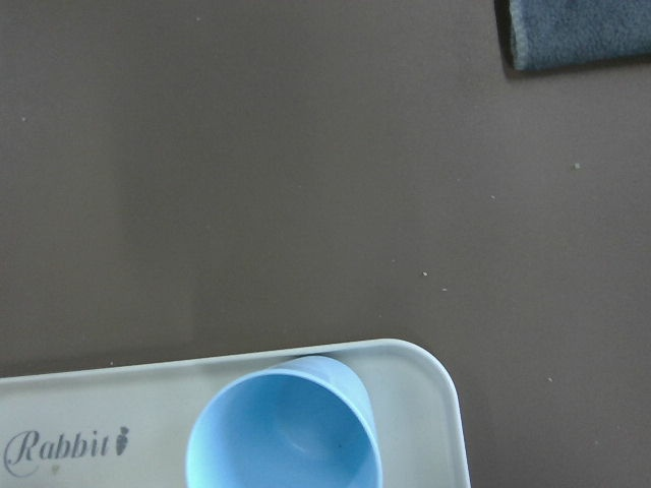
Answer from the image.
**Question:** Need depth of pixel 93,194 from the camera. [centimetres] Format: JSON
**Answer:** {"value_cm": 29.2}

**Question:** How far does pixel 410,254 lie from the point of view of this shot? [centimetres] Format: JSON
**Answer:** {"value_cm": 25.8}

**Question:** In the actual world, pixel 93,194 is how far from pixel 607,123? [centimetres] Format: JSON
**Answer:** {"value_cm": 29.7}

